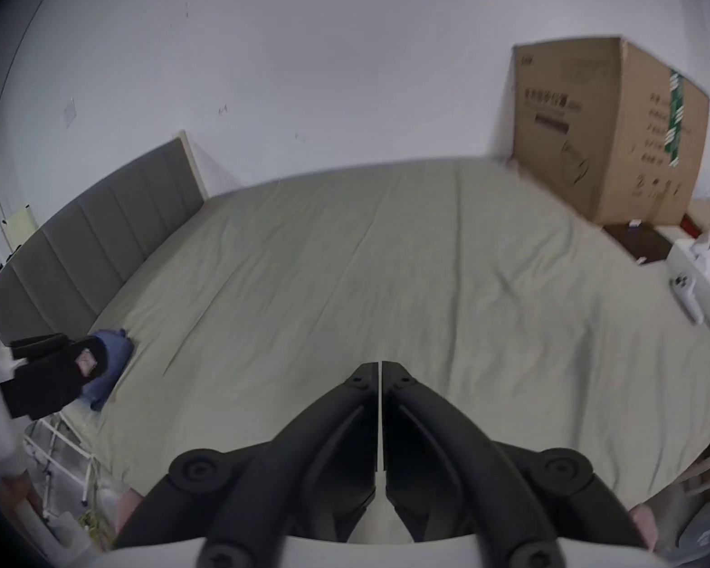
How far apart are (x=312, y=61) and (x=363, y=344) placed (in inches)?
40.30

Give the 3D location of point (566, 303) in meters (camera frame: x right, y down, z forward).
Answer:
(0.348, 0.041, 0.330)

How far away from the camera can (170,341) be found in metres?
0.437

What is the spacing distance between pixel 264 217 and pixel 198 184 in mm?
652

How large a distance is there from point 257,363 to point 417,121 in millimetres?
997

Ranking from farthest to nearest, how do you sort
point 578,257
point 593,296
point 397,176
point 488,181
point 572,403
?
point 397,176
point 488,181
point 578,257
point 593,296
point 572,403

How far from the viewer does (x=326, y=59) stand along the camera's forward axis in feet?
2.386

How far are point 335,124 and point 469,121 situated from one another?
556 mm

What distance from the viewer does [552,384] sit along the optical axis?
0.831 ft

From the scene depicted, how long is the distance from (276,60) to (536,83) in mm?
992

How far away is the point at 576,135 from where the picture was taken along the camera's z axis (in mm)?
437

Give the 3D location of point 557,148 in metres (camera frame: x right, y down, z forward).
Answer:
(0.620, -0.408, 0.545)

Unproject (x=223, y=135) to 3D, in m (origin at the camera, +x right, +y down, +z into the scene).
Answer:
(-0.627, -0.665, 0.963)

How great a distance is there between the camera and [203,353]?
15.87 inches

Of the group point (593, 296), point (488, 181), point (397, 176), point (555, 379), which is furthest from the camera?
point (397, 176)

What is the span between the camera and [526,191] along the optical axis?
0.623 m

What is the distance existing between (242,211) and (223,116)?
1.693 feet

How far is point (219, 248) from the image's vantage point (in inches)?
26.97

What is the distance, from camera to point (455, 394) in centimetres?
28.6

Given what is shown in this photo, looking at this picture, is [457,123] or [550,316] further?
[457,123]

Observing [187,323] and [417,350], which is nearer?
[417,350]

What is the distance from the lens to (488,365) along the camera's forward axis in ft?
0.989

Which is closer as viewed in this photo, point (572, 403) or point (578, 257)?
point (572, 403)
